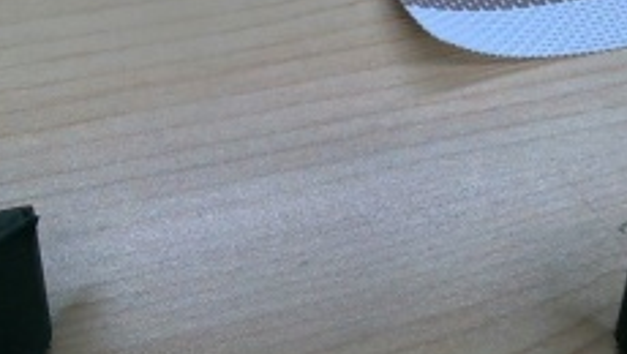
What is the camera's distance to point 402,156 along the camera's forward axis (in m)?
0.114

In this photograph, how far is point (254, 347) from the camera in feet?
0.314

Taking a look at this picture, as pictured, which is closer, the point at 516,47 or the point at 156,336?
the point at 156,336

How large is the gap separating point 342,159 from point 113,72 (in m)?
0.050

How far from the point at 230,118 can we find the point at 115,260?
0.115 feet

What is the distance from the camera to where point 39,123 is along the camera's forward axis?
112 mm

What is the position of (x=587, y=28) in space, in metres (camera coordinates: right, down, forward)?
(0.058, -0.031, 0.130)

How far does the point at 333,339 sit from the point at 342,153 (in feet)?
0.116

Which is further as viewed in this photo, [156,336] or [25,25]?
[25,25]

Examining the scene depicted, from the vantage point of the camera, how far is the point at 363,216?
10.8cm

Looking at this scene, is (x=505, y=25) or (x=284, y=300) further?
(x=505, y=25)

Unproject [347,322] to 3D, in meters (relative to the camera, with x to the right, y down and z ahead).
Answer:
(0.006, 0.024, 0.099)

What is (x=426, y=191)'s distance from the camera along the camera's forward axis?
0.364 feet

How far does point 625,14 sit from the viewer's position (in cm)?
13.3

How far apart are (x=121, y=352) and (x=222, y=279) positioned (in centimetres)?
2.0

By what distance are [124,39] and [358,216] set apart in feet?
0.204

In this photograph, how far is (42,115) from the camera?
0.372ft

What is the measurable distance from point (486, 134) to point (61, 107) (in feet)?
0.274

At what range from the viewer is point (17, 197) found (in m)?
0.105

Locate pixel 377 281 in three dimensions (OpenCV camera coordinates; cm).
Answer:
(1.1, 1.8, 10.2)

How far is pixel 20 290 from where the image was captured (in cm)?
7.5
